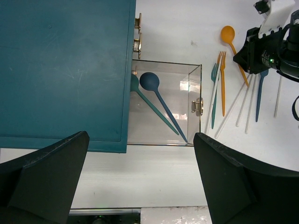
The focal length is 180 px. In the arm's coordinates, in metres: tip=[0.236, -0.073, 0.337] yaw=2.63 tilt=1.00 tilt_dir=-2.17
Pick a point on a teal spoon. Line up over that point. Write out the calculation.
Teal spoon: pixel (149, 105)
Going straight down, the gripper lands at: (129, 135)
Gap right in the image: about 0.039 m
Gap up in the image: about 0.065 m
Image right, in the arm's axes = (cos(yaw), sin(yaw)) = (cos(2.63), sin(2.63)) = (-0.872, 0.490)
Image up, in the arm's axes = (-sin(yaw), cos(yaw)) = (-0.490, -0.872)
Move = gap right * image right + gap up * image up = 0.039 * (-0.872, 0.490) + 0.065 * (-0.490, -0.872) = (-0.066, -0.038) m
New position = tip + move = (0.236, -0.073) + (-0.066, -0.038) = (0.170, -0.111) m
Distance to move = sqrt((-0.066)^2 + (-0.038)^2) = 0.076 m
Lined up already (within 0.02 m)? 0.076 >= 0.02, so no
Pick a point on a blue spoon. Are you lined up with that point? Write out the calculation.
Blue spoon: pixel (152, 81)
Going straight down, the gripper lands at: (129, 135)
Gap right in the image: about 0.042 m
Gap up in the image: about 0.112 m
Image right, in the arm's axes = (cos(yaw), sin(yaw)) = (cos(2.63), sin(2.63)) = (-0.872, 0.490)
Image up, in the arm's axes = (-sin(yaw), cos(yaw)) = (-0.490, -0.872)
Move = gap right * image right + gap up * image up = 0.042 * (-0.872, 0.490) + 0.112 * (-0.490, -0.872) = (-0.092, -0.077) m
New position = tip + move = (0.236, -0.073) + (-0.092, -0.077) = (0.144, -0.150) m
Distance to move = sqrt((-0.092)^2 + (-0.077)^2) = 0.120 m
Lined up (within 0.02 m)? 0.120 >= 0.02, so no
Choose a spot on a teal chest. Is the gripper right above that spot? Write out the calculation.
Teal chest: pixel (65, 69)
Going straight down, the gripper lands at: (129, 135)
Gap right in the image: about -0.093 m
Gap up in the image: about 0.086 m
Image right, in the arm's axes = (cos(yaw), sin(yaw)) = (cos(2.63), sin(2.63)) = (-0.872, 0.490)
Image up, in the arm's axes = (-sin(yaw), cos(yaw)) = (-0.490, -0.872)
Move = gap right * image right + gap up * image up = -0.093 * (-0.872, 0.490) + 0.086 * (-0.490, -0.872) = (0.039, -0.121) m
New position = tip + move = (0.236, -0.073) + (0.039, -0.121) = (0.275, -0.194) m
Distance to move = sqrt(0.039^2 + (-0.121)^2) = 0.127 m
Lined up (within 0.02 m)? 0.127 >= 0.02, so no
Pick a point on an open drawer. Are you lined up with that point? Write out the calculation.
Open drawer: pixel (198, 81)
Going straight down, the gripper lands at: (129, 135)
Gap right in the image: about 0.185 m
Gap up in the image: about 0.145 m
Image right, in the arm's axes = (cos(yaw), sin(yaw)) = (cos(2.63), sin(2.63)) = (-0.872, 0.490)
Image up, in the arm's axes = (-sin(yaw), cos(yaw)) = (-0.490, -0.872)
Move = gap right * image right + gap up * image up = 0.185 * (-0.872, 0.490) + 0.145 * (-0.490, -0.872) = (-0.232, -0.036) m
New position = tip + move = (0.236, -0.073) + (-0.232, -0.036) = (0.004, -0.109) m
Distance to move = sqrt((-0.232)^2 + (-0.036)^2) = 0.235 m
Lined up (within 0.02 m)? 0.235 >= 0.02, so no
